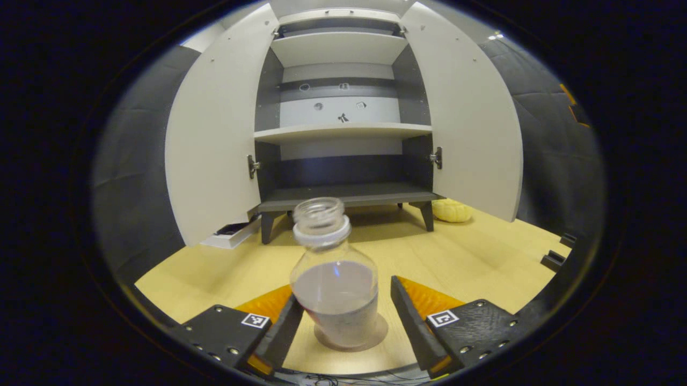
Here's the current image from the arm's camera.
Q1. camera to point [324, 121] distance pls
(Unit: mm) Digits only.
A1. 655

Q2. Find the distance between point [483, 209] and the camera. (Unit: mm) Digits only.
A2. 264

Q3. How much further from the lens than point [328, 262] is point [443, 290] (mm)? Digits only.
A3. 126

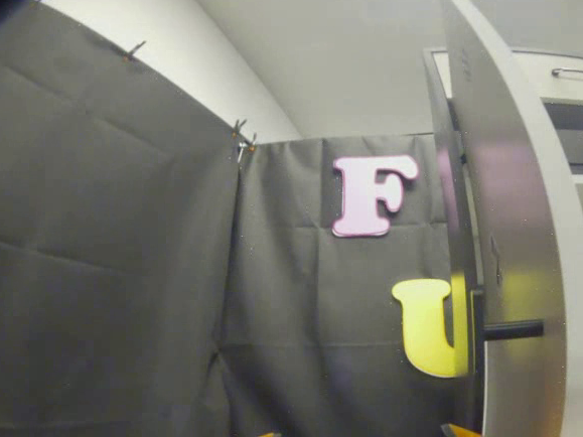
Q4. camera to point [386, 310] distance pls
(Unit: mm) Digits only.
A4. 835

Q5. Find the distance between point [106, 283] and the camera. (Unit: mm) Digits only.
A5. 661

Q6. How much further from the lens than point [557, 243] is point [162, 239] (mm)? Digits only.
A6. 746

